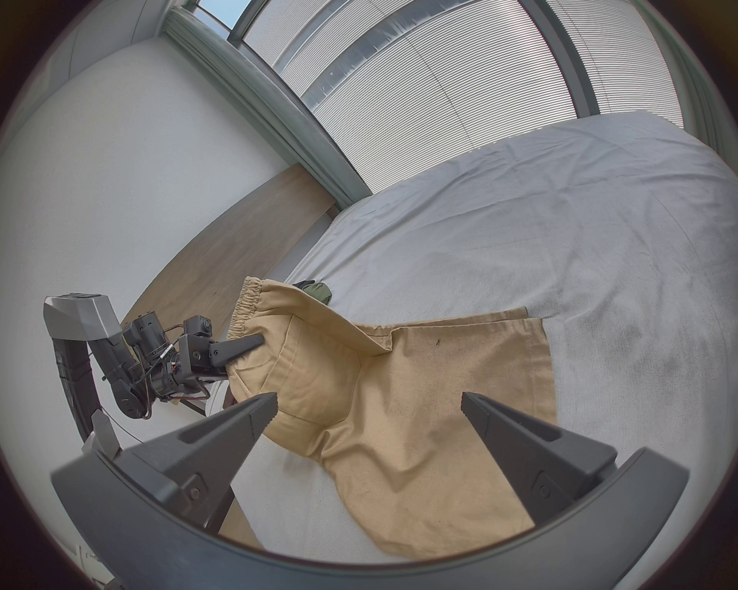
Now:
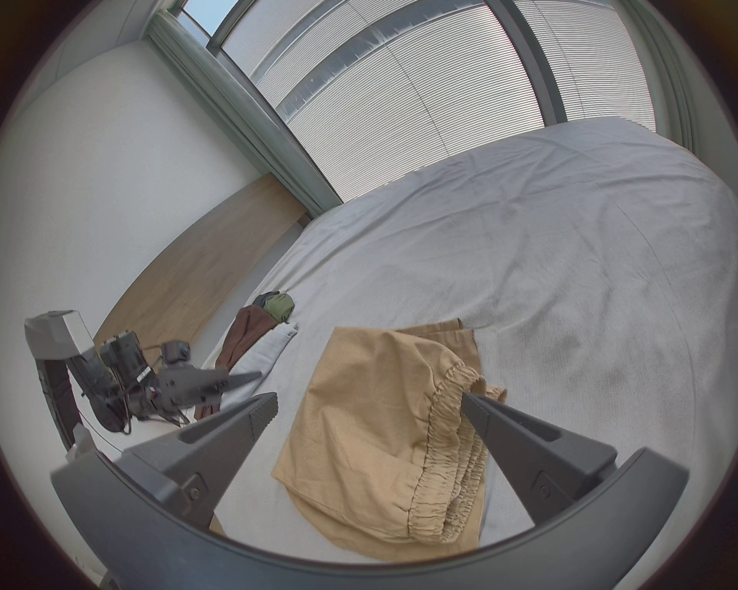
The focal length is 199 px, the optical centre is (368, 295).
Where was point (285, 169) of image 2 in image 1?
[314, 160]
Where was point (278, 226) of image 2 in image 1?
[307, 216]
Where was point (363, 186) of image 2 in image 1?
[390, 178]
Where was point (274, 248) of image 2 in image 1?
[304, 238]
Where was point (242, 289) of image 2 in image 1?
[272, 279]
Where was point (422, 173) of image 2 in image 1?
[458, 163]
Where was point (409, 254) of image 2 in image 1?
[458, 242]
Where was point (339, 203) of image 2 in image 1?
[369, 194]
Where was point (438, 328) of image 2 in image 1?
[504, 317]
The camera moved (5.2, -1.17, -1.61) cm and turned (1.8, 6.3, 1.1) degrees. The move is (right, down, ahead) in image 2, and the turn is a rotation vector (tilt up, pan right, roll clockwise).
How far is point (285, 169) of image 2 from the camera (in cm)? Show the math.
In image 1: (314, 160)
Lens distortion: too large to triangulate
Depth ≈ 110.5 cm
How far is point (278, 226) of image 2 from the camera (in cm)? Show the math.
In image 1: (307, 216)
Lens distortion: too large to triangulate
Depth ≈ 116.1 cm
